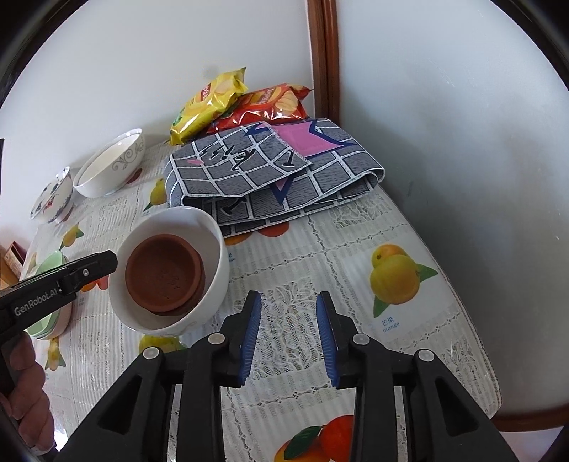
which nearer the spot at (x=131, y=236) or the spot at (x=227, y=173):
the spot at (x=131, y=236)
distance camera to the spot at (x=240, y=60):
37.0cm
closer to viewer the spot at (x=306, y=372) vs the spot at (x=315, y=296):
the spot at (x=306, y=372)
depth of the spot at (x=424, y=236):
36.6cm
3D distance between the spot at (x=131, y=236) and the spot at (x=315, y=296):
19.1cm
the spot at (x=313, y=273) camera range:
20.5cm
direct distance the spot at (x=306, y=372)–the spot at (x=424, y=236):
34.6cm
